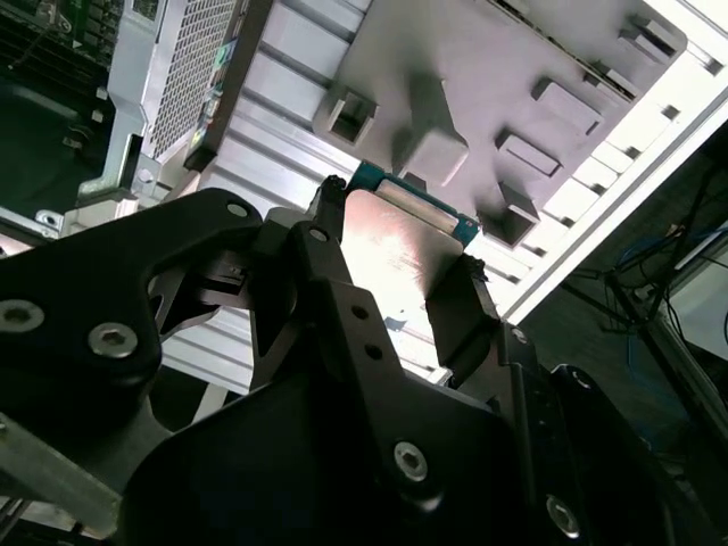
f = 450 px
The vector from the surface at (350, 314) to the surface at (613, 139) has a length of 386 mm.
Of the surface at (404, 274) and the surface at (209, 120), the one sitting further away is the surface at (209, 120).
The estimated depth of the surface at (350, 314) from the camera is 84 mm.
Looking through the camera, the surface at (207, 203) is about 101 mm away.
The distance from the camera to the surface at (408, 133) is 383 mm.
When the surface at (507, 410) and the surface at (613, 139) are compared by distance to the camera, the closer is the surface at (507, 410).
